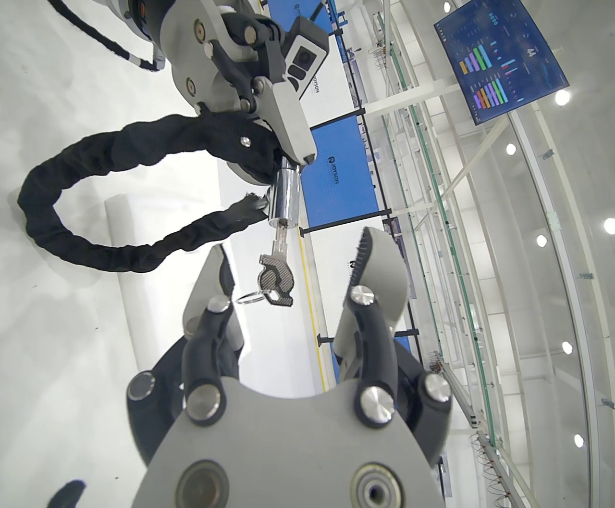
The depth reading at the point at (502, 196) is 3.67 m.
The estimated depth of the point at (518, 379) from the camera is 4.01 m.
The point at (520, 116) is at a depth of 2.61 m.
